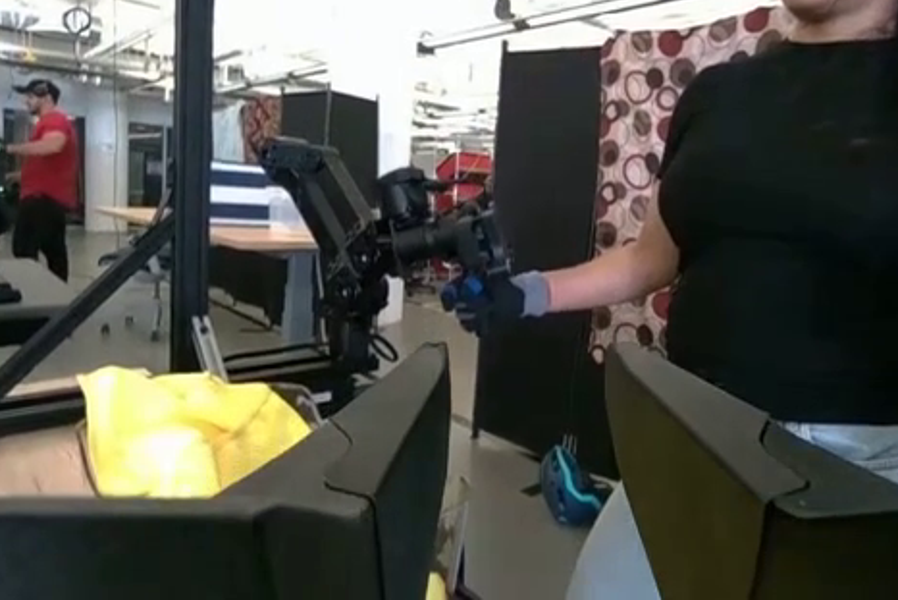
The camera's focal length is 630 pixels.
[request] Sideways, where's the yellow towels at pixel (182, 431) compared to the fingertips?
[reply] 19.5 centimeters to the left, roughly.
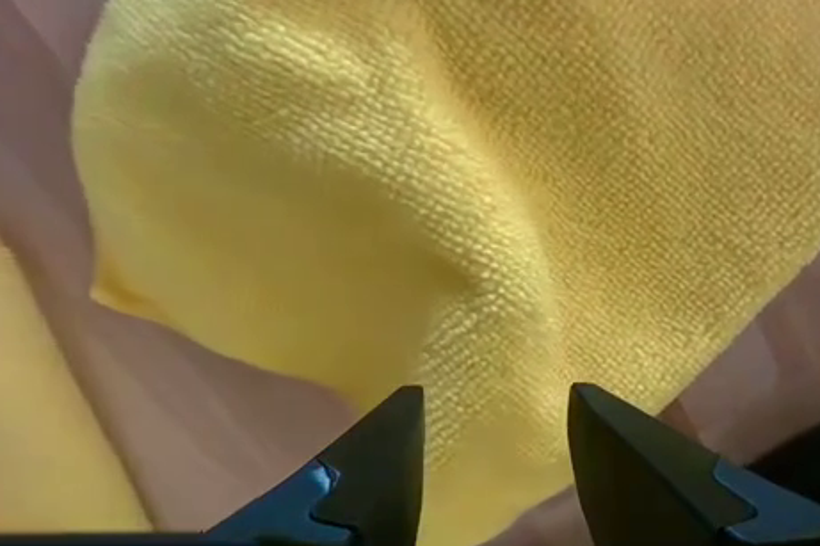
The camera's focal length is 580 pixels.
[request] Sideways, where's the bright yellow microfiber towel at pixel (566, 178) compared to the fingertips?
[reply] 1.1 centimeters to the right, roughly.
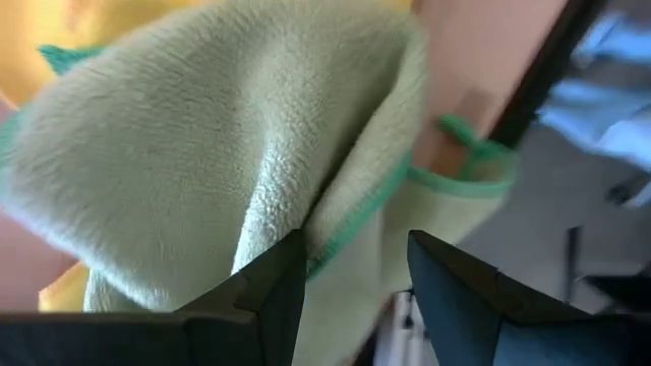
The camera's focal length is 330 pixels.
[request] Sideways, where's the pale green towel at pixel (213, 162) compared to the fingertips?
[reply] 4.6 centimeters to the left, roughly.
